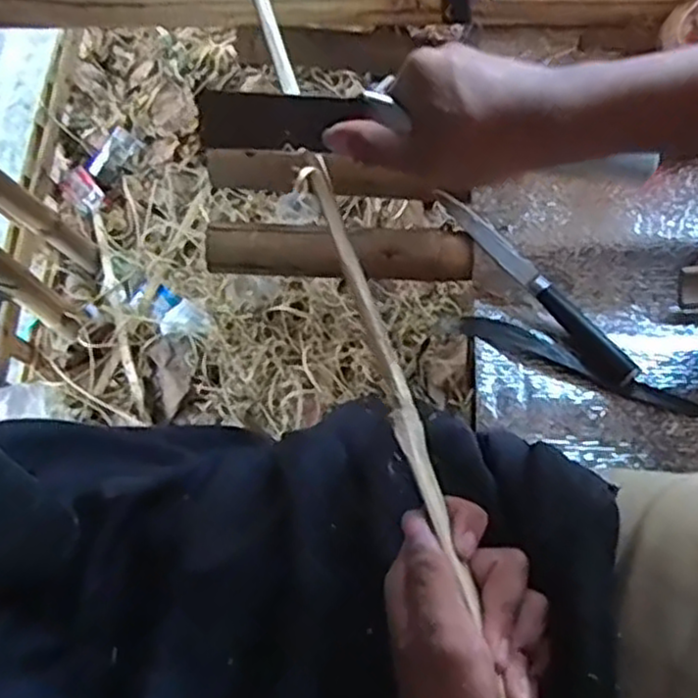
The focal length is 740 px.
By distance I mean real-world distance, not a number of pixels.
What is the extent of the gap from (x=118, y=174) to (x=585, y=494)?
41.37 inches

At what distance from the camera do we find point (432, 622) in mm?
349

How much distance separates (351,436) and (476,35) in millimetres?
396

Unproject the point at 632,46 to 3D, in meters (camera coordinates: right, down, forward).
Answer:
(0.264, -0.281, 0.667)

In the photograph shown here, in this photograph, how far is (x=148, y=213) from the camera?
1.192 meters

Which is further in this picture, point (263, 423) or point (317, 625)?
point (263, 423)

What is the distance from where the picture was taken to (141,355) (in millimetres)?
1134

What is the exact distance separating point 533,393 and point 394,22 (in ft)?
1.195

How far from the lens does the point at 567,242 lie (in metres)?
0.614

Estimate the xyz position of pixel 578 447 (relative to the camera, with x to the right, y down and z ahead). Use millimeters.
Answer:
(174, 75, 553)

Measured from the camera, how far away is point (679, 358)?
1.859 ft

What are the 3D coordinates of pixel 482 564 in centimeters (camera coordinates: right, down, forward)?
(6.9, 11.0, 37.8)

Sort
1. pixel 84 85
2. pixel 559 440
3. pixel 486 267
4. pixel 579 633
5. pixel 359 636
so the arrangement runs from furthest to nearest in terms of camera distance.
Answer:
1. pixel 84 85
2. pixel 486 267
3. pixel 559 440
4. pixel 359 636
5. pixel 579 633

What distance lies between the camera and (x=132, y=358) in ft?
3.721

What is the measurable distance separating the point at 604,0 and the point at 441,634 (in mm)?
561

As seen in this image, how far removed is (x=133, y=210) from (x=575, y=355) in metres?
0.863

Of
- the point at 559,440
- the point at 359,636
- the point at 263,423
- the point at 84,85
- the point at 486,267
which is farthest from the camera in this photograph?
the point at 84,85

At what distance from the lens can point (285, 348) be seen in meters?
1.094

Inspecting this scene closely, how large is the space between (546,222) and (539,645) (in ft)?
1.193

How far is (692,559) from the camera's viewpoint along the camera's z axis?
37.0 cm

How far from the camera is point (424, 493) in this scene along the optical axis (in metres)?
0.381
